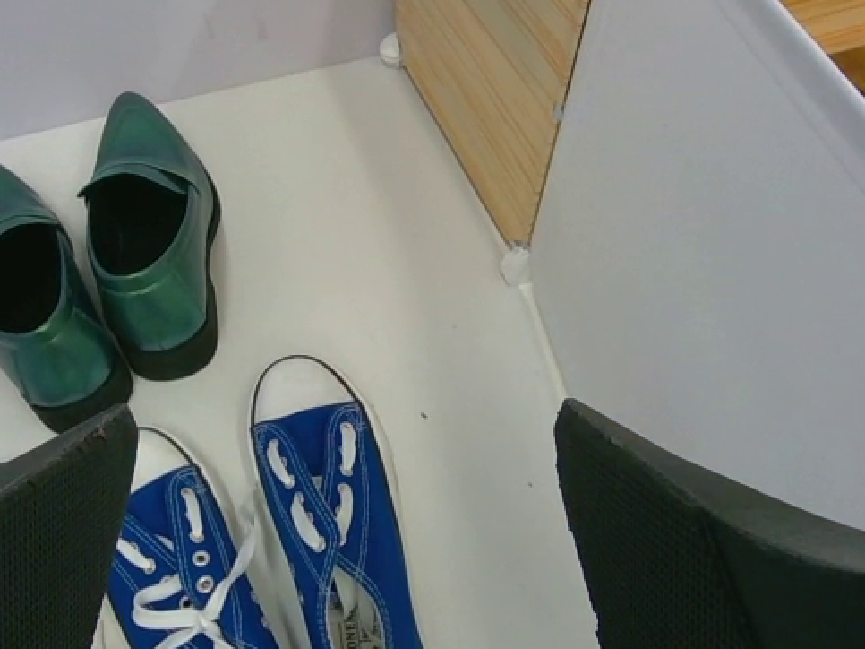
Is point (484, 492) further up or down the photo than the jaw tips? down
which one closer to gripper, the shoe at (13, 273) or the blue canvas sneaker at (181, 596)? blue canvas sneaker
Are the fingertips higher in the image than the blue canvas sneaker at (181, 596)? yes
